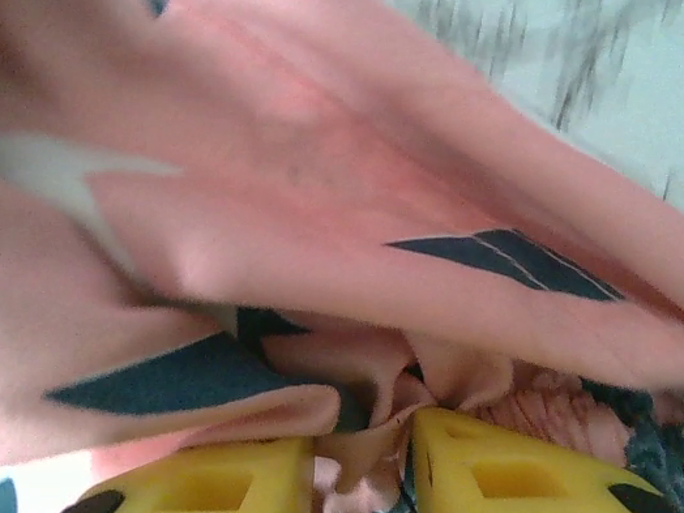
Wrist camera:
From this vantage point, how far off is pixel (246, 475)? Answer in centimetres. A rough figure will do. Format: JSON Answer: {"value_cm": 7}
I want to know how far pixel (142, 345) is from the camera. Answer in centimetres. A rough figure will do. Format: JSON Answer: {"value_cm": 7}
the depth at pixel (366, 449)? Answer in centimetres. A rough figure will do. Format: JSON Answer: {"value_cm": 8}
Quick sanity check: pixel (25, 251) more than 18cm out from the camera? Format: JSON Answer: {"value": false}
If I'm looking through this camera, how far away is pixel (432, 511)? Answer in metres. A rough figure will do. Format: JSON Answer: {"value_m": 0.07}
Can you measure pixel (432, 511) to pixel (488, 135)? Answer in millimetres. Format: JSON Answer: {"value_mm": 57}
